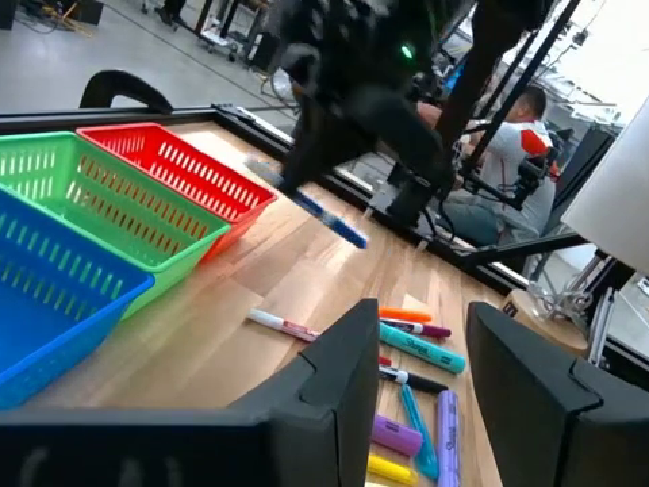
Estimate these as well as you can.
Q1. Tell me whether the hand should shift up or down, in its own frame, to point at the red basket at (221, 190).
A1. down

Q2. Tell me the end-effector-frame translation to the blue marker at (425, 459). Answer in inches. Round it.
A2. 1 in to the right, 8 in down, 6 in forward

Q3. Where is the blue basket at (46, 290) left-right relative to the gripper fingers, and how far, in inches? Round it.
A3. 9 in to the left

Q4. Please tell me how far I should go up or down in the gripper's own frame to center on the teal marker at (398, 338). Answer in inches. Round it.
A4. 7 in down

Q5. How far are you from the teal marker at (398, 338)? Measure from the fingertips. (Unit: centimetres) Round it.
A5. about 35 cm

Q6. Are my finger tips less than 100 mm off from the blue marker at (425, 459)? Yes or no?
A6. no

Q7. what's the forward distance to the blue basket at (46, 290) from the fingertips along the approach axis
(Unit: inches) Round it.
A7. about 6 in

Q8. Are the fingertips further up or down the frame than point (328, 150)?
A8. down

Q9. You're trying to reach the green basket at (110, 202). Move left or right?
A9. left

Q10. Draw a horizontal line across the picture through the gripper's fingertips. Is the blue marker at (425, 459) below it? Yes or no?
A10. yes

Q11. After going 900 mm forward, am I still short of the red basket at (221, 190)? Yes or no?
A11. no

